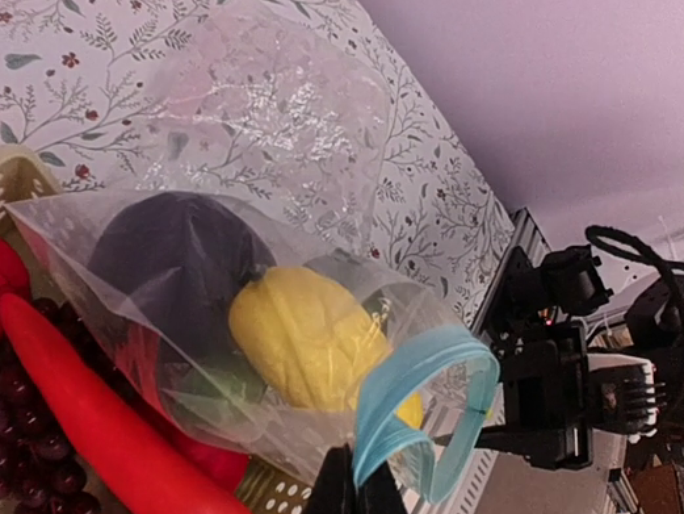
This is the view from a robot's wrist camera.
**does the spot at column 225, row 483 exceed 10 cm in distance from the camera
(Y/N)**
Y.

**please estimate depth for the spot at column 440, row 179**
61.1 cm.

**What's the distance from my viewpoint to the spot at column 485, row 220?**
65.7 cm.

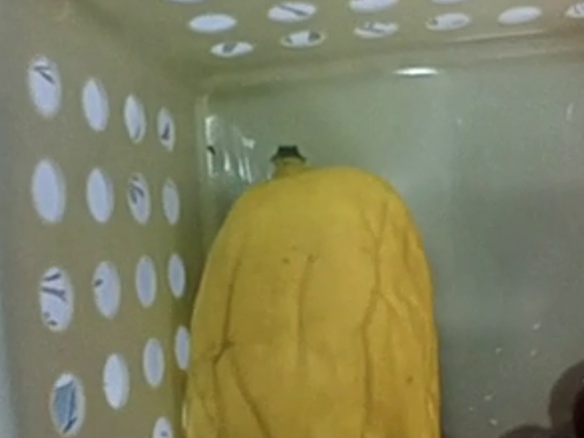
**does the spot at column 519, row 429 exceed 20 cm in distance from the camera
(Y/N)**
N.

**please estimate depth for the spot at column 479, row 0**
11.6 cm.

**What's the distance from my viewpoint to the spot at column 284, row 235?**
11.1 cm.

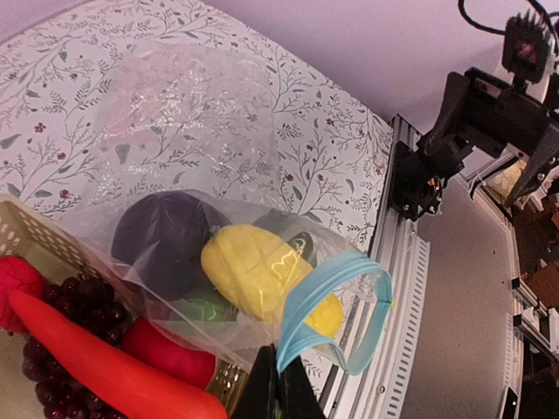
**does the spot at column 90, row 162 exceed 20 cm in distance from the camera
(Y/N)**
Y.

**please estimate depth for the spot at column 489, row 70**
52.2 cm.

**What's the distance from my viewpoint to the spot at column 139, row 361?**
16.9 cm.

